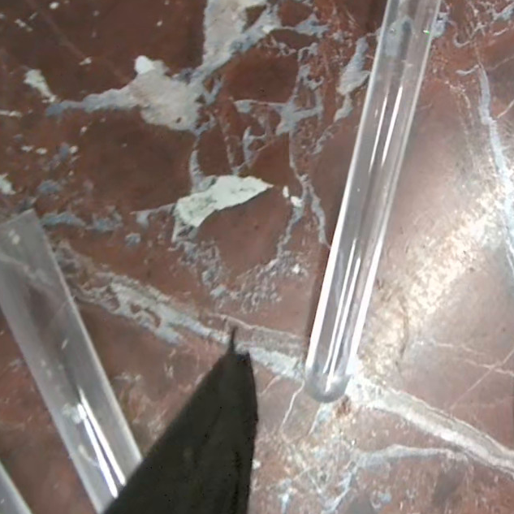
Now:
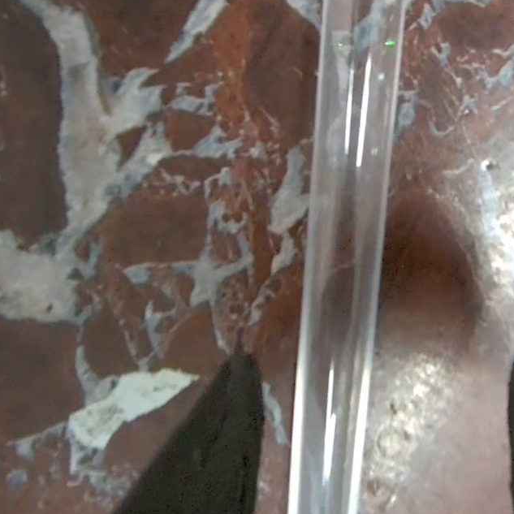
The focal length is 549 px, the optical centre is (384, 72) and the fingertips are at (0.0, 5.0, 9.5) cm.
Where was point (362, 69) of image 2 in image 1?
out of view
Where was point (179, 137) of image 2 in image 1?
[287, 17]
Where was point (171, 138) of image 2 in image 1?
[282, 17]
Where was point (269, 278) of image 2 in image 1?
[332, 124]
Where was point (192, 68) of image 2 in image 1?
out of view
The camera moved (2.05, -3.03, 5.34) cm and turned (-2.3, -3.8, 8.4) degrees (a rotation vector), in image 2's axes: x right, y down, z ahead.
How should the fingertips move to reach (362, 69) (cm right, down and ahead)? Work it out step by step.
Match in image 1: out of view, so can't triangulate
Depth ≈ 10.9 cm
Right of the camera = (x − centre x) × depth ÷ focal length = (362 − 384) × 10.9 ÷ 549 = -0.4 cm
Down from the camera = (y − centre y) × depth ÷ focal length = (69 − 72) × 10.9 ÷ 549 = -0.1 cm
From the fingertips = (right, down, depth) − fingertips = (-0.4, -0.1, 10.9) − (0.0, 5.0, 9.5) = (-0.4, -5.1, 1.4) cm
Would the fingertips close on that exact spot? no
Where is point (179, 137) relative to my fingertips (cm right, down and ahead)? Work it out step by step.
Match in image 1: (287, 17)
Lens distortion: small
Corrected for the turn = (287, 17) rotated by (2.3, 3.8, -8.4) degrees = (315, 7)
Shift in x = 315 − 179 = 136 px
Pixels from centre = 315 − 384 = -69 px
Depth = (focal length × move right − pixels from centre × move ahead) ÷ shift = (549 × 2.05 − (-69) × 5.34) ÷ 136 = (1125.45 − (-368.46)) ÷ 136 = 1493.91 ÷ 136 = 11.0 cm
Right of the camera = (x − centre x) × depth ÷ focal length = (179 − 384) × 11.0 ÷ 549 = -4.1 cm
Down from the camera = (y − centre y) × depth ÷ focal length = (137 − 72) × 11.0 ÷ 549 = 1.3 cm
From the fingertips = (right, down, depth) − fingertips = (-4.1, 1.3, 11.0) − (0.0, 5.0, 9.5) = (-4.1, -3.7, 1.5) cm
Would the fingertips close on that exact spot? no
